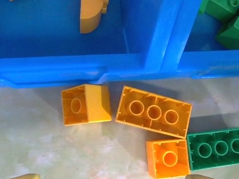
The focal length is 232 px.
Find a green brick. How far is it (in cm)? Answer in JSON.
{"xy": [221, 148], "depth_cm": 20.9}
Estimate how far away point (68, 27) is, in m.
0.219
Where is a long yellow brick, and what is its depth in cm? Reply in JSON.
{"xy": [154, 111], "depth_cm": 20.6}
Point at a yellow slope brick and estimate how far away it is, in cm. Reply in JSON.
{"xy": [86, 105], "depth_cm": 18.7}
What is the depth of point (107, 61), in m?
0.167
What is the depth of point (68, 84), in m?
0.196
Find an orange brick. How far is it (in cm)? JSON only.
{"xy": [166, 158], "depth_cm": 20.1}
